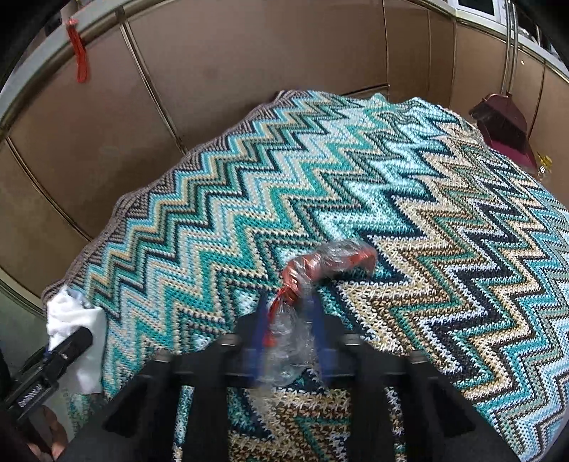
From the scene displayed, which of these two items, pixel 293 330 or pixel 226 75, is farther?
pixel 226 75

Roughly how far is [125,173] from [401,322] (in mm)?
423

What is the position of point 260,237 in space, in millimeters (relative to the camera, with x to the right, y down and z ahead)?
(-23, -4, 172)

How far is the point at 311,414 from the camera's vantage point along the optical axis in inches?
3.75

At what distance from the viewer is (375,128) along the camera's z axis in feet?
0.74

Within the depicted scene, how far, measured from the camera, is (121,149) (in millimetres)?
254

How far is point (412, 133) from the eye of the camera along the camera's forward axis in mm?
209

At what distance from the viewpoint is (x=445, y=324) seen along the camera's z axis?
0.348 ft

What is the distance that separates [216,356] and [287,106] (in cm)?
36.0

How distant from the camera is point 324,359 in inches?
2.81

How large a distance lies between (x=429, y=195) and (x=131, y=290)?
28.7 centimetres

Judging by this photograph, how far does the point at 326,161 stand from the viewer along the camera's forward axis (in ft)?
0.69

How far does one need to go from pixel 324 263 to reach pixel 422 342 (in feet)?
0.26

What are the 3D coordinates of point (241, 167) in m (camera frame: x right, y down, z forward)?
(-0.054, -0.084, 0.233)

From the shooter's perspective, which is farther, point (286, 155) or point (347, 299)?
point (286, 155)

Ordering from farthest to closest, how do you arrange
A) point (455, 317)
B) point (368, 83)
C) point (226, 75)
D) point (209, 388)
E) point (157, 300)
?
point (368, 83) > point (226, 75) > point (157, 300) > point (455, 317) > point (209, 388)

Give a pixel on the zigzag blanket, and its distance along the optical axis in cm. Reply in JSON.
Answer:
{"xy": [408, 198], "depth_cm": 16.3}

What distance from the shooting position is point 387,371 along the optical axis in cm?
6.2
